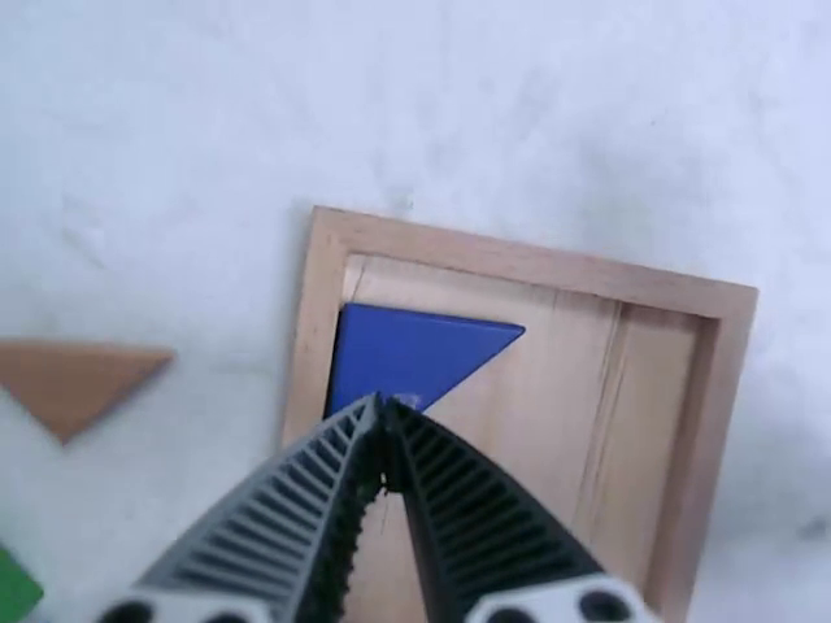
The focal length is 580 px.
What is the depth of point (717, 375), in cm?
16.0
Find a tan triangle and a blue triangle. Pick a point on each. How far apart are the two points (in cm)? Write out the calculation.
Tan triangle: pixel (70, 379), depth ~ 14.3 cm
Blue triangle: pixel (410, 352), depth ~ 15.1 cm
Gap across the image ~ 8.3 cm
Depth gap = 15.1 - 14.3 = 0.8 cm
Distance = sqrt(gap across the image**2 + depth gap**2) = sqrt(8.3**2 + 0.8**2) = 8.3 cm
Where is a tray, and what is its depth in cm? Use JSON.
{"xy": [520, 260], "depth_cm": 15.1}
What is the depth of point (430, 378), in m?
0.15
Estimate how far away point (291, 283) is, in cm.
15.0
